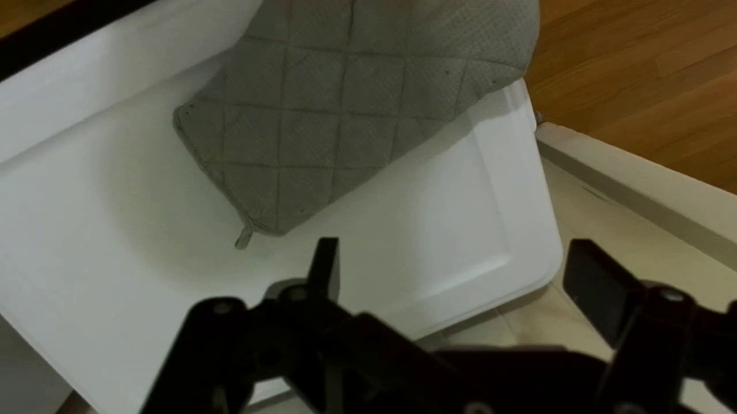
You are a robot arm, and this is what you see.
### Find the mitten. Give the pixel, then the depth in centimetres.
(346, 108), 36.6 cm

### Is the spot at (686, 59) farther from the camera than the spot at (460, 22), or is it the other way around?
the spot at (686, 59)

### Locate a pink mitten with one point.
pink mitten not found

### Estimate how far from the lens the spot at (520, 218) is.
~44.2 cm

